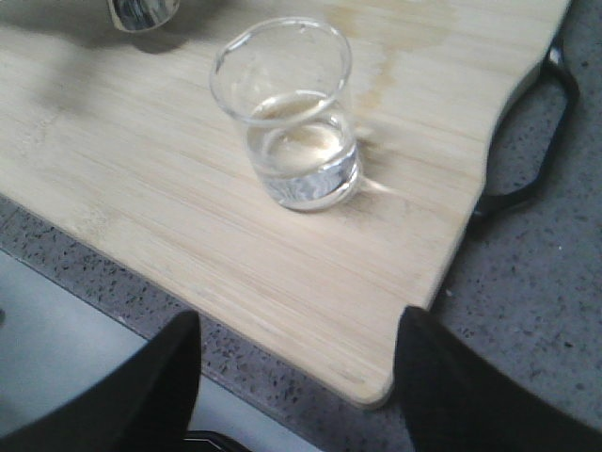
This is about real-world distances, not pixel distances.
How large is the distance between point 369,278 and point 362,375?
0.036 meters

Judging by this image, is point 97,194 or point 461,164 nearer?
point 461,164

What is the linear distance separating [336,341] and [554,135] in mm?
131

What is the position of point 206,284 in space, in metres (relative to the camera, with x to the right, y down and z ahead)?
(-0.039, 0.027, 0.184)

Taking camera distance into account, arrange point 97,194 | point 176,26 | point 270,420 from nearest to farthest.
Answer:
point 270,420 < point 97,194 < point 176,26

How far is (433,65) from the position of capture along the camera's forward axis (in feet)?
0.742

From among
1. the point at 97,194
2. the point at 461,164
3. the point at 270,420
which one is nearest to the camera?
the point at 270,420

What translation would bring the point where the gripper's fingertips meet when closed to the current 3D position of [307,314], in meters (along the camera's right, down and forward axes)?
(0.000, 0.004, 0.054)

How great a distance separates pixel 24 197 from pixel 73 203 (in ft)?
0.098

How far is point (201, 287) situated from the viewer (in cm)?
18.4

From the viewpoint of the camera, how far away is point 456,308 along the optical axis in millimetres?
183

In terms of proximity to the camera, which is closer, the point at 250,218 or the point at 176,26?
the point at 250,218

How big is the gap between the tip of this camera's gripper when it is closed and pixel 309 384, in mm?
66

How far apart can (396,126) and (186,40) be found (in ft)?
0.462

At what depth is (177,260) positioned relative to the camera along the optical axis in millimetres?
193

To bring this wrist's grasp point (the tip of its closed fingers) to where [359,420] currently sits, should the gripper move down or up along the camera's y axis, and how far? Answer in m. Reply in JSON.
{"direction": "down", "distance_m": 0.041}

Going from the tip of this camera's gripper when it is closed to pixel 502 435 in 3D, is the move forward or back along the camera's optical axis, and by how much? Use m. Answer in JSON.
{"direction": "back", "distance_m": 0.052}

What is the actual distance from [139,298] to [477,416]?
0.167 meters

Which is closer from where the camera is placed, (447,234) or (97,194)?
(447,234)

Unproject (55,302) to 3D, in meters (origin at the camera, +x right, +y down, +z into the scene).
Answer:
(-0.116, 0.040, 0.216)

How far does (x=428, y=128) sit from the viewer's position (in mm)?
207

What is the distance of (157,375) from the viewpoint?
0.084m

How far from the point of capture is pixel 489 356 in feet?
0.564

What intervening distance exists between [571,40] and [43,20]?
32.3 cm

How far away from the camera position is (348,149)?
18.2 centimetres

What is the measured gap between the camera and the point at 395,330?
16.3 centimetres

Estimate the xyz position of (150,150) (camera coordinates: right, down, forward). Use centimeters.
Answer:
(-7.7, -3.3, 23.1)
